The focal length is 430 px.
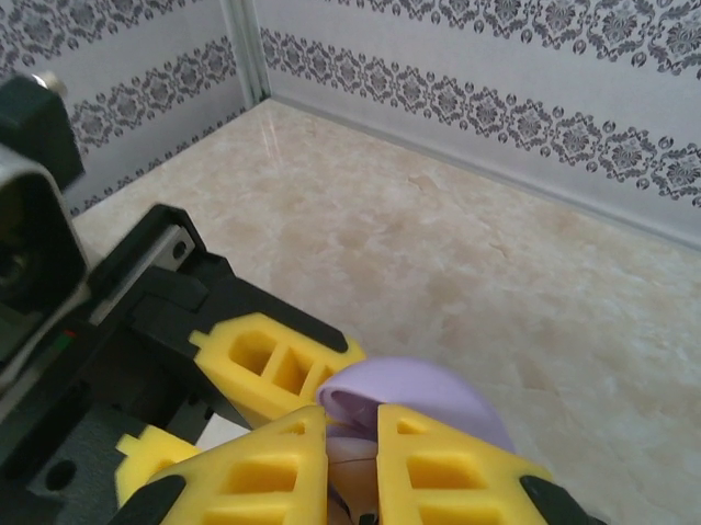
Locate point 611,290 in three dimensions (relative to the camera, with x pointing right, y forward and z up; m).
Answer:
(0.283, 0.463, -0.031)

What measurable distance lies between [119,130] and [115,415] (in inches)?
27.44

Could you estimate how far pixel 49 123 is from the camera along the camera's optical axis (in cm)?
7.7

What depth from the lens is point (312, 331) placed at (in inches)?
4.55

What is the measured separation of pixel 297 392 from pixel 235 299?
0.030 m

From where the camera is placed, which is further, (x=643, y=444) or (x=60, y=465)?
(x=643, y=444)

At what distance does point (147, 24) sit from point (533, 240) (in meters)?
0.630

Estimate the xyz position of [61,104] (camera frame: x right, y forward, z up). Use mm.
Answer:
(-52, 78, 29)

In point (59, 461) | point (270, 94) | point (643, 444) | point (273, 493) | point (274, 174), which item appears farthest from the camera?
point (270, 94)

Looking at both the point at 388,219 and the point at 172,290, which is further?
the point at 388,219

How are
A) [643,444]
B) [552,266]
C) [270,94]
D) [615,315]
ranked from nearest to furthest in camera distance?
[643,444], [615,315], [552,266], [270,94]

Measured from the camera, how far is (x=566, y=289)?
468 millimetres

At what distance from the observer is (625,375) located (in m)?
0.399

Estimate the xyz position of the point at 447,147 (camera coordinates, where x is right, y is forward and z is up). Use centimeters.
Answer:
(14.7, 66.0, 17.6)

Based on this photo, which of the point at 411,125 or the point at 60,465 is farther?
the point at 411,125

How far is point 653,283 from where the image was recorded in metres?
0.466

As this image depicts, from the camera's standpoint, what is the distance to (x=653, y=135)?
47.5 cm

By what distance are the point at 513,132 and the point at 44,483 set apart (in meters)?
0.606

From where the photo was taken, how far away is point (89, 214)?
607 mm

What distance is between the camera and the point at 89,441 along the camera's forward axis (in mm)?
93

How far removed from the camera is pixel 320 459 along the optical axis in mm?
69

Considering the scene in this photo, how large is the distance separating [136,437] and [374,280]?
1.340 ft

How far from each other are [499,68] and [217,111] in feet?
1.677
